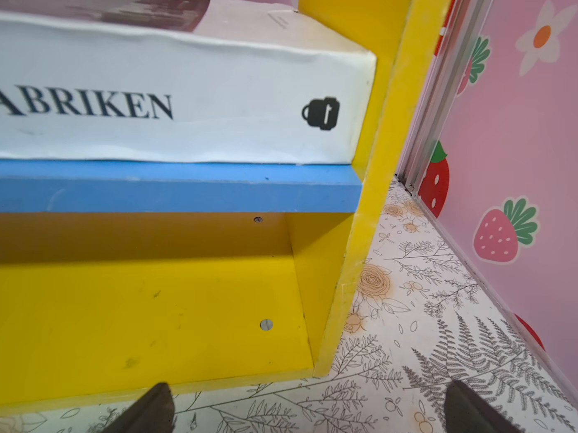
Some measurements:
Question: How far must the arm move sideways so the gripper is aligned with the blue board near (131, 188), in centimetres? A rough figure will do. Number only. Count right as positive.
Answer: -6

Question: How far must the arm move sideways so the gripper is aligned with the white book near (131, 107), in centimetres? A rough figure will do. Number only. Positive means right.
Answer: -5

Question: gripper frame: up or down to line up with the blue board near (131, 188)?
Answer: up

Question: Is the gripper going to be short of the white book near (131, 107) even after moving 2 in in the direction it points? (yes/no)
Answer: No.

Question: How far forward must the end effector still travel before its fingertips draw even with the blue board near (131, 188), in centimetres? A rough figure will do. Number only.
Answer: 3

